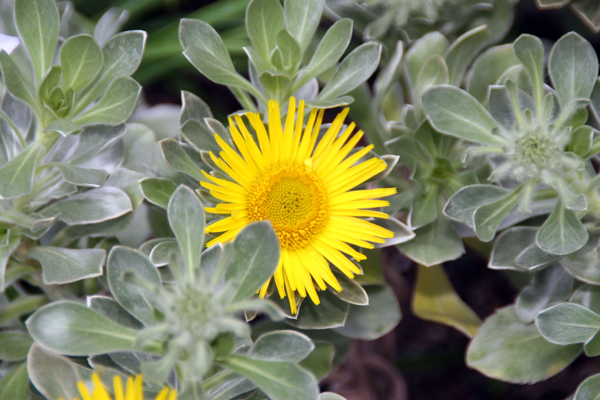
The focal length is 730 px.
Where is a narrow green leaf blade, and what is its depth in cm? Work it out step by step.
Location: (187, 225)
Endpoints: (181, 185), (193, 276)
Span in pixels = √((193 - 181)² + (276 - 185)²) = 92 px
Physical span ≈ 2.5 cm
Depth = focal length × physical span / span in pixels = 730 × 2.5 / 92 = 19.8 cm
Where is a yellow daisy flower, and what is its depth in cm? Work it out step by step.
Location: (299, 196)
Endpoints: (245, 115), (353, 275)
Span in pixels = √((353 - 245)² + (275 - 115)²) = 193 px
Physical span ≈ 6.1 cm
Depth = focal length × physical span / span in pixels = 730 × 6.1 / 193 = 23.1 cm
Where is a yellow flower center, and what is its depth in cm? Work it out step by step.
Location: (289, 202)
Endpoints: (266, 168), (312, 238)
Span in pixels = √((312 - 266)² + (238 - 168)²) = 84 px
Physical span ≈ 2.7 cm
Depth = focal length × physical span / span in pixels = 730 × 2.7 / 84 = 23.5 cm
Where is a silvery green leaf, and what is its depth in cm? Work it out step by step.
Location: (516, 351)
Endpoints: (471, 341), (570, 361)
Span in pixels = √((570 - 471)² + (361 - 341)²) = 101 px
Physical span ≈ 3.5 cm
Depth = focal length × physical span / span in pixels = 730 × 3.5 / 101 = 25.3 cm
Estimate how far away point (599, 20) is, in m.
0.271
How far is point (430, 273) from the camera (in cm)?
29.2
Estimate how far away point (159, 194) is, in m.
0.224
